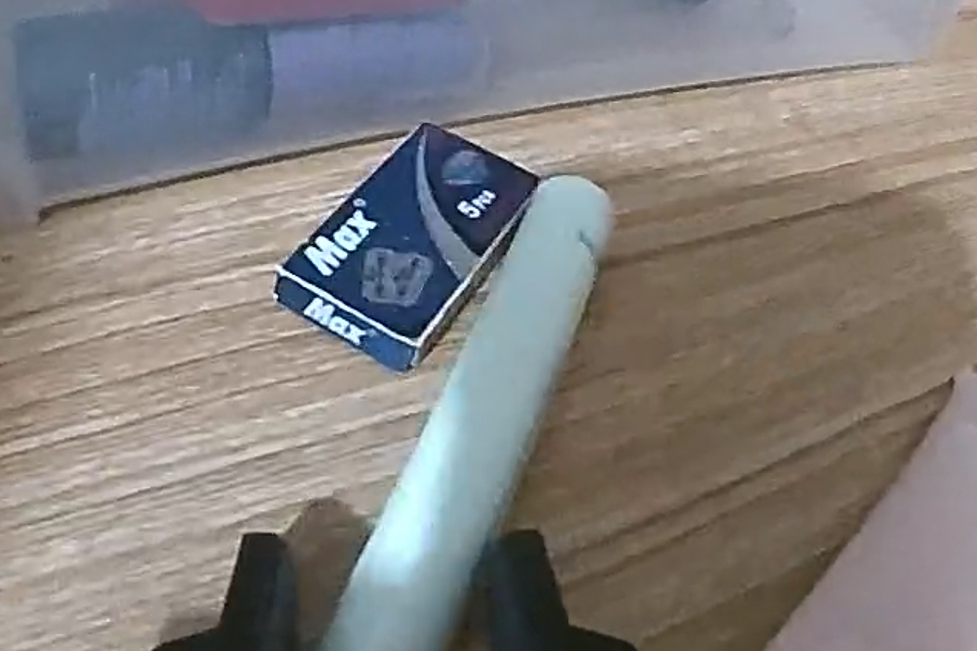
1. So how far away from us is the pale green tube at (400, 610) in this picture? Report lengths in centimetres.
11.8
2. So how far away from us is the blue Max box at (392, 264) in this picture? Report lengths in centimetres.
15.6
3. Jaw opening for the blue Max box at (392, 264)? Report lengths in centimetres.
2.7
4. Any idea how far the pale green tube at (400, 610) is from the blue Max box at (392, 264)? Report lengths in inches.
2.4
